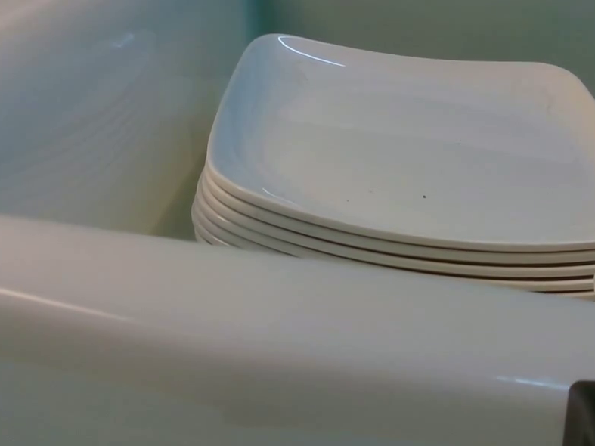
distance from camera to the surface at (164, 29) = 0.397 m
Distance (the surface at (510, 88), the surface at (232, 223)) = 0.246 m
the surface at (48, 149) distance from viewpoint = 0.289 m
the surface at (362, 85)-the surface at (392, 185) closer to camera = The surface at (392, 185)
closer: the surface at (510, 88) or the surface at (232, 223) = The surface at (232, 223)
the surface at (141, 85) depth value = 0.371 m
